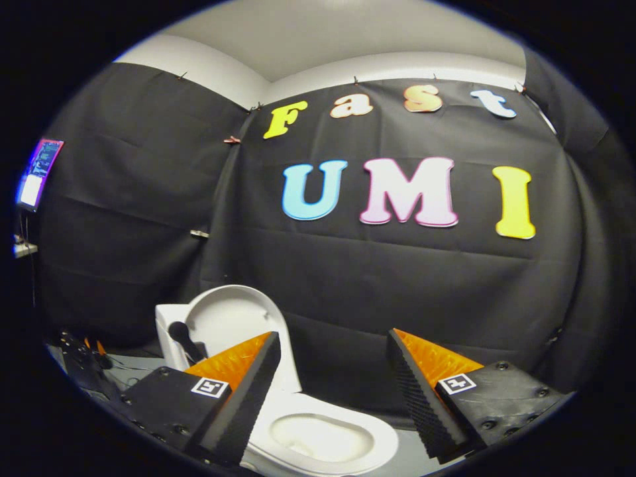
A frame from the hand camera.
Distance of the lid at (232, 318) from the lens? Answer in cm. Maybe 47.1 cm.
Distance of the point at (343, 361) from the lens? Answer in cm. Maybe 70.5 cm.
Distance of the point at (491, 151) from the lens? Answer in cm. Maybe 58.4 cm.
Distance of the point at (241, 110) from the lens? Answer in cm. Maybe 139.5 cm.
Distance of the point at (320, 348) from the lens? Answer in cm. Maybe 76.3 cm.
